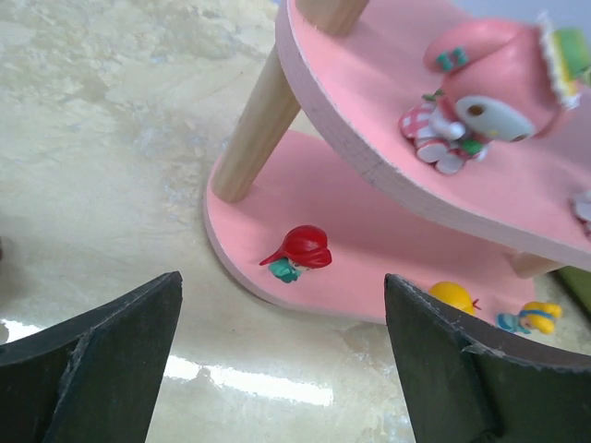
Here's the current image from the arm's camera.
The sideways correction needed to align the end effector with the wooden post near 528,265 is 26.9 cm to the right.
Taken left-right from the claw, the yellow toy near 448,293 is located 12.7 cm to the right.
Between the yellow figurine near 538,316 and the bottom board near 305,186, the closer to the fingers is the bottom board.
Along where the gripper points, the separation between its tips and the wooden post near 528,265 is 15.4 cm.
